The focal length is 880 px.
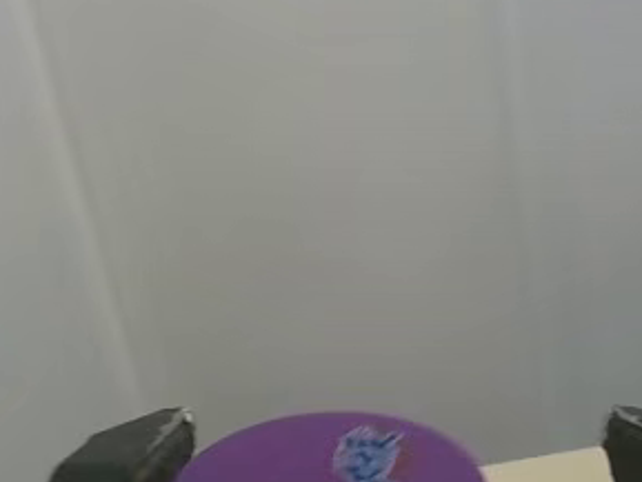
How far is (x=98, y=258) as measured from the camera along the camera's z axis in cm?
106.2

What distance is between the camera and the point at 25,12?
981mm

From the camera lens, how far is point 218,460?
8.4 centimetres

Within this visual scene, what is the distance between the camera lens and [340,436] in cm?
8.8

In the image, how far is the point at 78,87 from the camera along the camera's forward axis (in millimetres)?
1006

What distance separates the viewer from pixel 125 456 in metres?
0.083
